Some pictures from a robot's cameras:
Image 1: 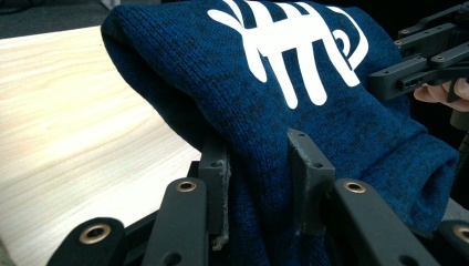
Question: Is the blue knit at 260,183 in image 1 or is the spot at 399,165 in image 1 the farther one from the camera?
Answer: the spot at 399,165 in image 1

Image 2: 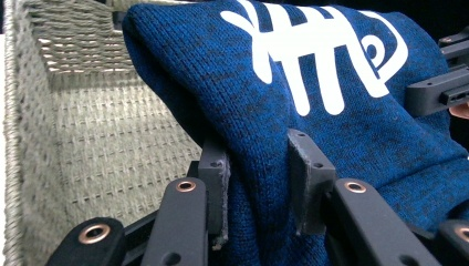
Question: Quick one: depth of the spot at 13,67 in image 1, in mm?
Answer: about 315 millimeters

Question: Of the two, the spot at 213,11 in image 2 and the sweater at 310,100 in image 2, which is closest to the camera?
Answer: the spot at 213,11 in image 2

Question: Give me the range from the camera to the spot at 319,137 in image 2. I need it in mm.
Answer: about 134 millimeters

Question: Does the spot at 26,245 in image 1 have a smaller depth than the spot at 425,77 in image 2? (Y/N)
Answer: N

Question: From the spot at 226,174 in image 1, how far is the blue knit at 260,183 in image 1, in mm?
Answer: about 13 millimeters

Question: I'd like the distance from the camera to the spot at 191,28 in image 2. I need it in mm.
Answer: about 85 millimeters

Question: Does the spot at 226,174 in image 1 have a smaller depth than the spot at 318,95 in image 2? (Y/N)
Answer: Y

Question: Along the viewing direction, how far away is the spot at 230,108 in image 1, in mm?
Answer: about 80 millimeters

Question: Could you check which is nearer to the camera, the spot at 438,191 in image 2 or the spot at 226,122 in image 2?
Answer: the spot at 226,122 in image 2

